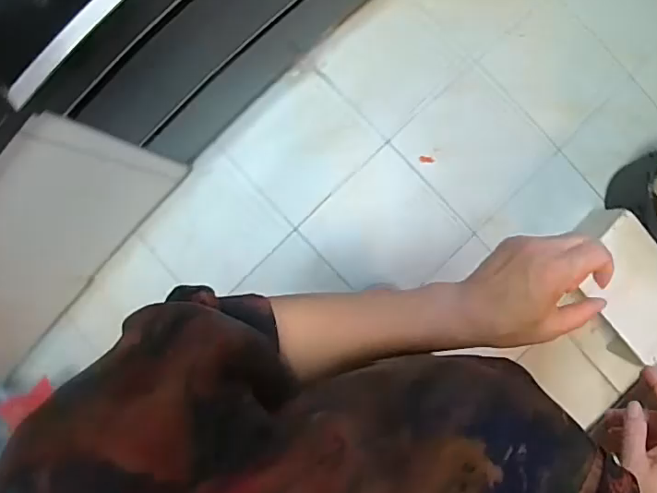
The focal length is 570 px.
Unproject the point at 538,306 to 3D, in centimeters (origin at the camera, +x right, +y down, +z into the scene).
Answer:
(14.7, 4.3, 38.0)

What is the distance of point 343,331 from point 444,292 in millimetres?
80

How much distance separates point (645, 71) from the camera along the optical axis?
1.225 m

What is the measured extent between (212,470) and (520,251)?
281 millimetres

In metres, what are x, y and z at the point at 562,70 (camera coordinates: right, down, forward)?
(0.553, -0.423, 1.234)

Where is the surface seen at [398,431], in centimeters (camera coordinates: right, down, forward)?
(3.2, 8.8, 25.8)

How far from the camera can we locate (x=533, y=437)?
0.293 m

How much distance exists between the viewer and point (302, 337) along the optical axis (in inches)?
16.26

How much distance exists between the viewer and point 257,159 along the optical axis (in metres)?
1.309

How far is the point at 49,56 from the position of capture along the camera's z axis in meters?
0.550

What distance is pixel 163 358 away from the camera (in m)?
0.270

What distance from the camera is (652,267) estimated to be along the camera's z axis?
40.77 inches

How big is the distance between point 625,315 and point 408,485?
1010mm

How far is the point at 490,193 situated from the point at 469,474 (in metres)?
1.067

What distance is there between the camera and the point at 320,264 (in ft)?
4.297

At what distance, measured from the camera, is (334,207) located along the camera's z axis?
51.20 inches
